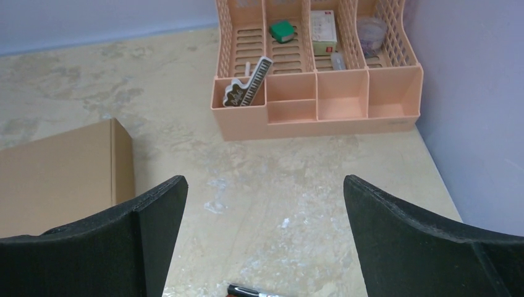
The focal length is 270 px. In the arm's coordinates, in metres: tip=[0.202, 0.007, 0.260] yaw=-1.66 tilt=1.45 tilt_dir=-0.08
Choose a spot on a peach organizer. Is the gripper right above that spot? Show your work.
Peach organizer: pixel (313, 101)
Where the gripper would land: (281, 263)
Offset right in the image: about 0.061 m
Offset up in the image: about 0.228 m
Image right, in the arm's axes = (cos(yaw), sin(yaw)) = (cos(-1.66), sin(-1.66)) = (-0.089, -0.996)
Image up, in the arm's axes = (-sin(yaw), cos(yaw)) = (0.996, -0.089)
Move = offset right * image right + offset up * image up = 0.061 * (-0.089, -0.996) + 0.228 * (0.996, -0.089) = (0.222, -0.081) m
New position = tip + move = (0.202, 0.007) + (0.222, -0.081) = (0.424, -0.074) m
Length of the move = sqrt(0.222^2 + (-0.081)^2) = 0.236 m
Lined up (within 0.02 m)? 0.236 >= 0.02, so no
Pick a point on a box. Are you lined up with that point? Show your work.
Box: pixel (68, 171)
Where the gripper would land: (281, 263)
Offset right in the image: about -0.311 m
Offset up in the image: about 0.120 m
Image right, in the arm's axes = (cos(yaw), sin(yaw)) = (cos(-1.66), sin(-1.66)) = (-0.089, -0.996)
Image up, in the arm's axes = (-sin(yaw), cos(yaw)) = (0.996, -0.089)
Move = offset right * image right + offset up * image up = -0.311 * (-0.089, -0.996) + 0.120 * (0.996, -0.089) = (0.147, 0.299) m
New position = tip + move = (0.202, 0.007) + (0.147, 0.299) = (0.349, 0.306) m
Length of the move = sqrt(0.147^2 + 0.299^2) = 0.333 m
Lined up (within 0.02 m)? 0.333 >= 0.02, so no
